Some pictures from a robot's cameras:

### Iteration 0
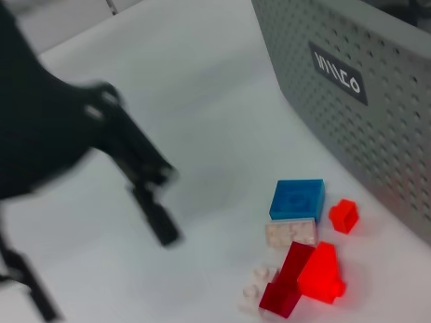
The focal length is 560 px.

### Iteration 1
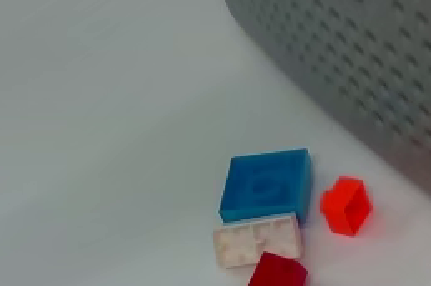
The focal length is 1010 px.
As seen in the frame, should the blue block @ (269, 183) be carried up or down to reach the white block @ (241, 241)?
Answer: Down
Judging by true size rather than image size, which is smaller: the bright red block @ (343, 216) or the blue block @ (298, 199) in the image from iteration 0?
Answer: The bright red block
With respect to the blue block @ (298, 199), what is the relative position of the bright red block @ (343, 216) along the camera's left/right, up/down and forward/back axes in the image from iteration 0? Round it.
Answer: Right: 0.02 meters; down: 0.01 meters; back: 0.03 meters
